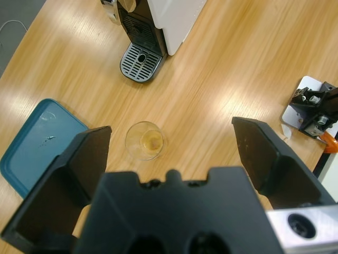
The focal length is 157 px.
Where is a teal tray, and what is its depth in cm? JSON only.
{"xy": [36, 145], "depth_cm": 39.1}
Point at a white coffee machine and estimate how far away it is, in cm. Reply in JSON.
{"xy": [174, 18], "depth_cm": 28.3}
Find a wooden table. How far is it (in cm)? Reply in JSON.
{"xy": [212, 89], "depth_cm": 35.5}
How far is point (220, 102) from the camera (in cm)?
35.1
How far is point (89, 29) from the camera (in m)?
0.403
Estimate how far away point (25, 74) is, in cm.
41.6
